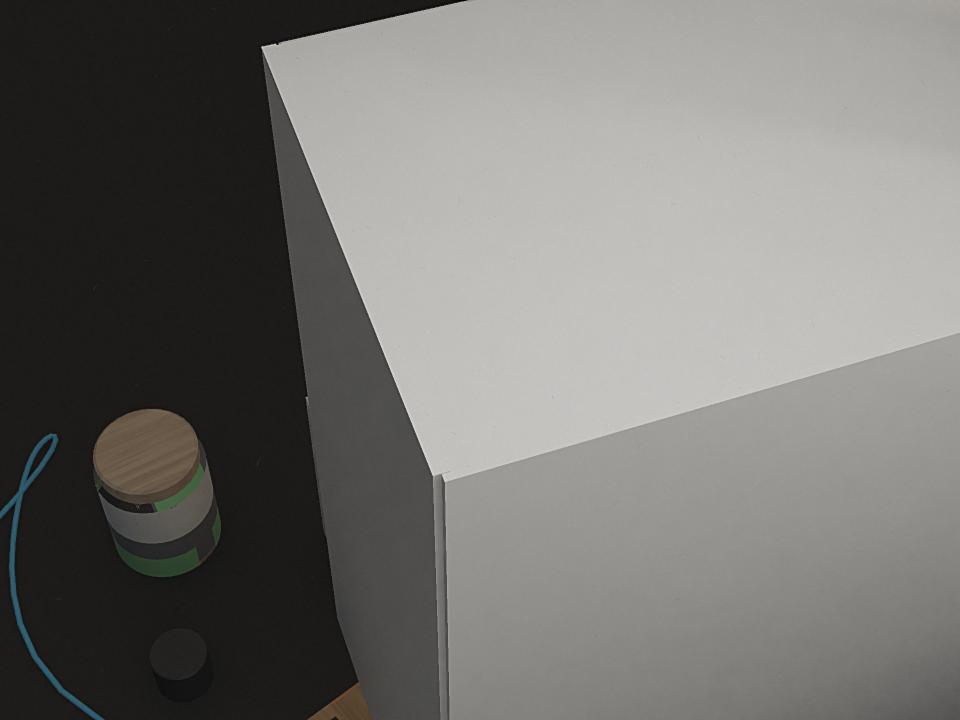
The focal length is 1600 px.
nearer item, the surface at 197,455 vs the surface at 907,428: surface at 907,428
the jar at pixel 156,492 depth estimate (cm): 105
closest between the surface at 689,426 and the surface at 207,403: surface at 689,426
